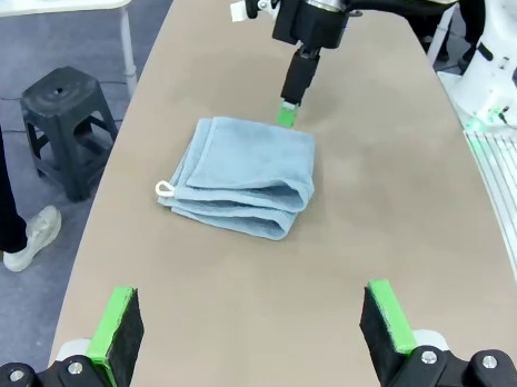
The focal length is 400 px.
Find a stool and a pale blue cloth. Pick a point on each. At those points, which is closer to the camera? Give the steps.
Stool: pixel (60, 103), depth ≈ 130.0 cm
Pale blue cloth: pixel (241, 178), depth ≈ 55.6 cm
Depths: 55.6 < 130.0
Closer to the camera: pale blue cloth
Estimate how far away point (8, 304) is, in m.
1.249
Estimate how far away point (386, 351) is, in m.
0.104
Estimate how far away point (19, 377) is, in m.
0.082
